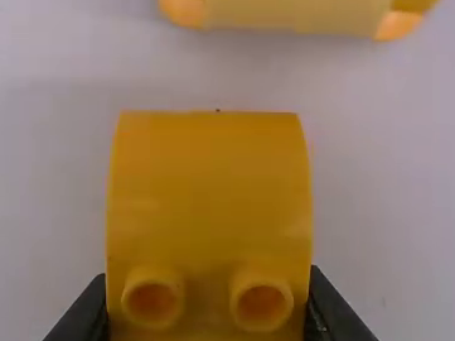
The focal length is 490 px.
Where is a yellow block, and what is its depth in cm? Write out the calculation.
Location: (208, 212)
Edges: (107, 265), (309, 265)
Size in pixels = 309 − 107 = 202 px
True size ≈ 3.2 cm
Depth = focal length × true size / size in pixels = 490 × 3.2 / 202 = 7.8 cm
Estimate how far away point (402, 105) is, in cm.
11.4
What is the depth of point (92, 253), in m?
0.124
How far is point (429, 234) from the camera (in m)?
0.117
